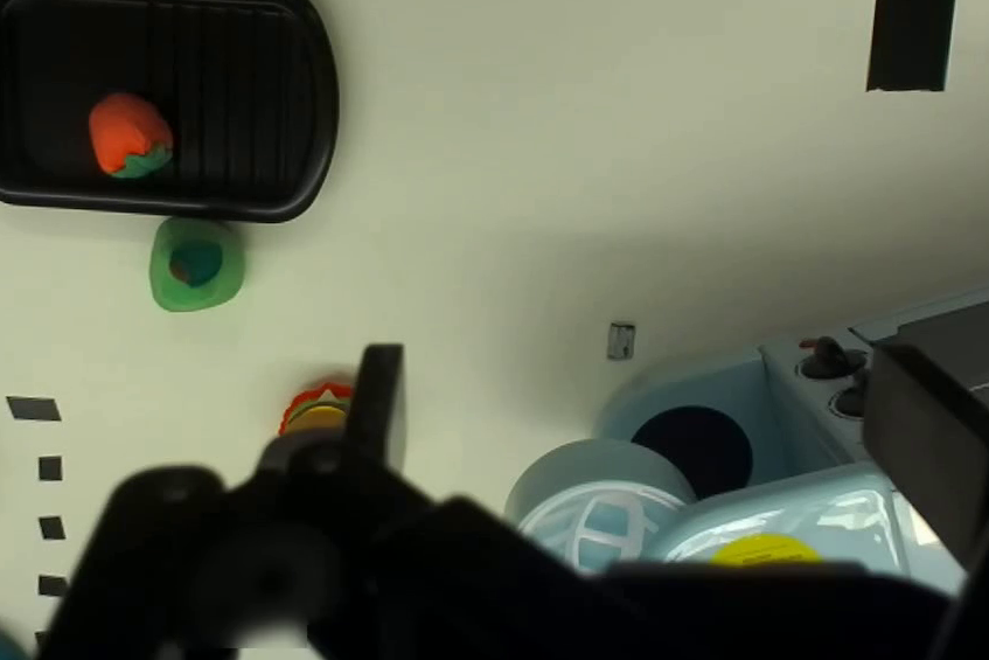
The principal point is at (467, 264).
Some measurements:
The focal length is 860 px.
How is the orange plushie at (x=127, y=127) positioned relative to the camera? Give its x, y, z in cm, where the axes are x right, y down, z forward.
(-21.4, -8.6, 54.1)

